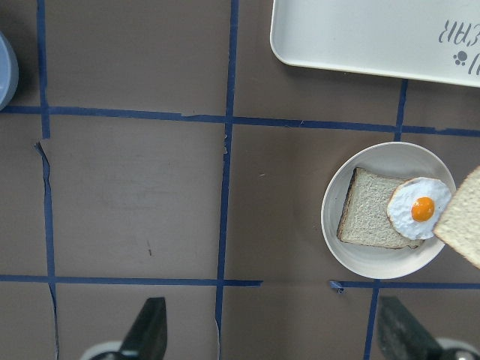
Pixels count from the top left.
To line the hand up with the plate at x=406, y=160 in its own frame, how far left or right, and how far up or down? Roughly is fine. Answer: It's 22 cm to the right and 5 cm up in the gripper's frame.
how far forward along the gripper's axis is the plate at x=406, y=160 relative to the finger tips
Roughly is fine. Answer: Around 34 cm forward.
